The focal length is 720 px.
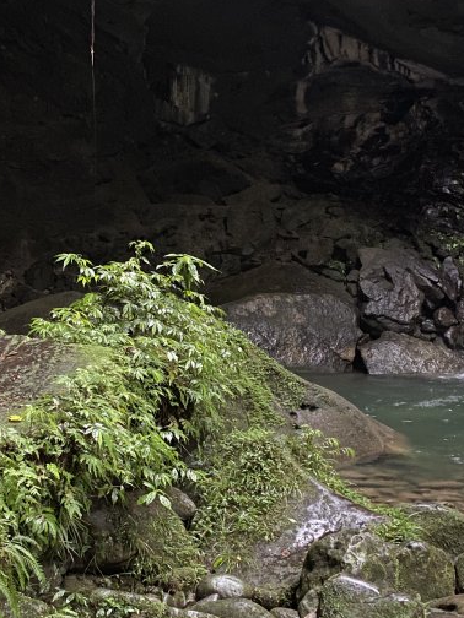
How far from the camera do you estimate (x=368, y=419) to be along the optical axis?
7.33 meters

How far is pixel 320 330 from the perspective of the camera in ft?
44.2

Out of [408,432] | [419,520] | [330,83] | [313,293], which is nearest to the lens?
[419,520]

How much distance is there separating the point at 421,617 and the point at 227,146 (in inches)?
587

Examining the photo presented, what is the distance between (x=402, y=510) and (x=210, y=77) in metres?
14.3

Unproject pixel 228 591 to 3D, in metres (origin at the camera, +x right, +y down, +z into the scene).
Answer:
(-0.02, 1.27, 3.24)

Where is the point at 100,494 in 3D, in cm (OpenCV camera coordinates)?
(-57, 79, 306)

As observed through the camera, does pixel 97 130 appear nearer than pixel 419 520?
No

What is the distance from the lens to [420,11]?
14.8 meters

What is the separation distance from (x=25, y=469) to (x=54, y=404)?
43 cm

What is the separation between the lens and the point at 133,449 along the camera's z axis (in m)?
3.07

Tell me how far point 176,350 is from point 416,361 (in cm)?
1001

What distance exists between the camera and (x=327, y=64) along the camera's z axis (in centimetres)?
1641

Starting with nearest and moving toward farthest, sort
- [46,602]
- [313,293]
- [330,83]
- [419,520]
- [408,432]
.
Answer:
[46,602]
[419,520]
[408,432]
[313,293]
[330,83]

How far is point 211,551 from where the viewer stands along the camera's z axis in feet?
11.9

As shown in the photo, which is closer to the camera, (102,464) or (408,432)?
(102,464)

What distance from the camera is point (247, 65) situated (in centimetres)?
1683

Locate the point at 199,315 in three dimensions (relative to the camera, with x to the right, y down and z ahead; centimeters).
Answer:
(-20, 4, 446)

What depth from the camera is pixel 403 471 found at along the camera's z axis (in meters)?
6.18

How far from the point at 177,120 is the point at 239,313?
5817 mm

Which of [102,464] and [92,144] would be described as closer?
[102,464]

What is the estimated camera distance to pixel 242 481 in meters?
4.00

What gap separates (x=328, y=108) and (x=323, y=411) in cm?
1160
